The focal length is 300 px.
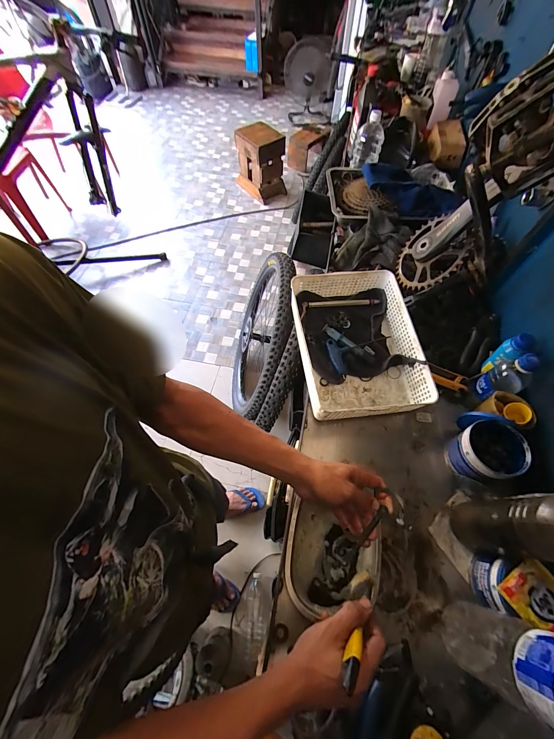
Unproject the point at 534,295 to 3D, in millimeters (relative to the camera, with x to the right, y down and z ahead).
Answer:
(554, -158, 644)

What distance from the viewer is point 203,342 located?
1757 millimetres

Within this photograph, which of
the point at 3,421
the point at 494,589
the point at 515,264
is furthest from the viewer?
the point at 515,264

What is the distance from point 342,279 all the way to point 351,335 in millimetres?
132

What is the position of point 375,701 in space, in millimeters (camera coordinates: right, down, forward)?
(139, 467, 421)

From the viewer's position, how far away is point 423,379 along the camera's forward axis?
0.62 meters

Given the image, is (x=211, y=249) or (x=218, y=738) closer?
(x=218, y=738)

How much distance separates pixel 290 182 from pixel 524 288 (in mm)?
2295

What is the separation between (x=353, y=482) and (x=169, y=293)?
71.15 inches

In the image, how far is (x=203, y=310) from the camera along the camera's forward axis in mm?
1855

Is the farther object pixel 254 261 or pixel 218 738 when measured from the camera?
pixel 254 261

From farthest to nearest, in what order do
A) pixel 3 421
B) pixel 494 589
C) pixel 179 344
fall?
1. pixel 179 344
2. pixel 494 589
3. pixel 3 421

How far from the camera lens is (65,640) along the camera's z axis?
20.0 cm

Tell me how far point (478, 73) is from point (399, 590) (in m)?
1.53

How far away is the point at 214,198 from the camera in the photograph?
2352mm

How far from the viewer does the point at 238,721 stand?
0.31 m

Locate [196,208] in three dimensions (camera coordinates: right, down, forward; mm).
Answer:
(-619, -1235, 2304)

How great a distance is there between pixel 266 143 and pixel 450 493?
2.46m

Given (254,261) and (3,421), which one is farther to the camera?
(254,261)

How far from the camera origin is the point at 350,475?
43.7 centimetres

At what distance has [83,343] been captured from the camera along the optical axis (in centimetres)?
25.8

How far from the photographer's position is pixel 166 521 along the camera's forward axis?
33.7 cm

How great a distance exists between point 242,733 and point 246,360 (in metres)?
1.42
